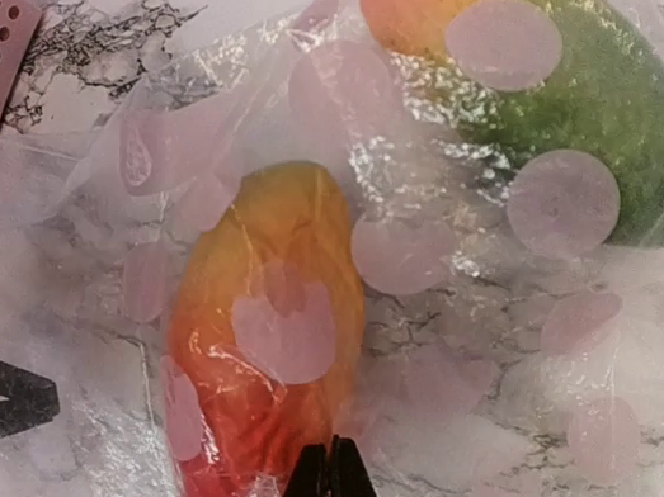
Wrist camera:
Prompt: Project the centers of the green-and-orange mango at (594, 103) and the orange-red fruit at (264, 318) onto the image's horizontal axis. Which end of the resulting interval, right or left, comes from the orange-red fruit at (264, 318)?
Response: Left.

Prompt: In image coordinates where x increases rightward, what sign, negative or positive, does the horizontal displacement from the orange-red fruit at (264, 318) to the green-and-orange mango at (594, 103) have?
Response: Positive.

